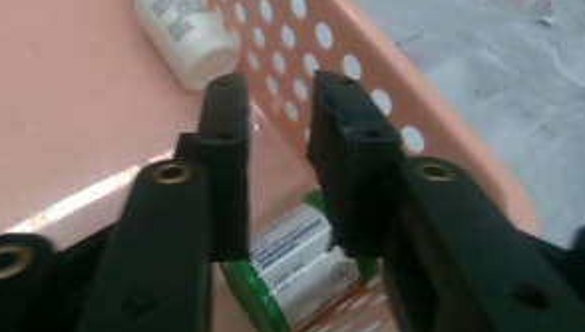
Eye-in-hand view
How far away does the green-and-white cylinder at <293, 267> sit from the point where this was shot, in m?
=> around 0.141 metres
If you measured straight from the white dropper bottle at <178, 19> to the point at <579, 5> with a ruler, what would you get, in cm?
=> around 25.6 centimetres
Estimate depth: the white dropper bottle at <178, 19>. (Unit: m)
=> around 0.180 metres
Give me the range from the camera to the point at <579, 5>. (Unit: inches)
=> around 11.1 inches
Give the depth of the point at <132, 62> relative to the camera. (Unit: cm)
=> around 20.0 centimetres
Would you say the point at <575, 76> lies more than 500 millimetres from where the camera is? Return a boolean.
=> false
